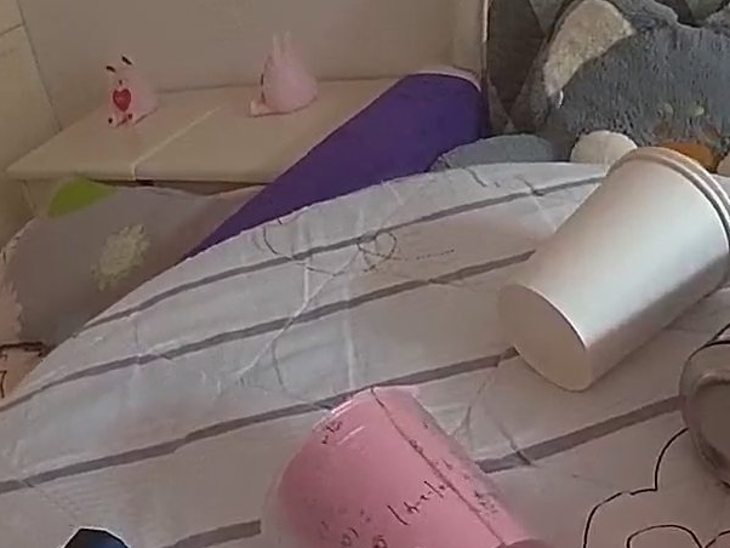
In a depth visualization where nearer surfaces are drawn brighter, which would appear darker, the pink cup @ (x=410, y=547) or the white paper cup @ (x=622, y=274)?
the white paper cup
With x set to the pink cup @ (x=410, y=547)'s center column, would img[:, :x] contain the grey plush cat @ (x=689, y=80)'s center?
no
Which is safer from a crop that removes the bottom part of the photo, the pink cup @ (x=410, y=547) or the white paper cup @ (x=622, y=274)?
the white paper cup
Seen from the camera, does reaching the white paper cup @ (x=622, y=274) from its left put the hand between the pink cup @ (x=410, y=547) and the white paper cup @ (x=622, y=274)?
yes
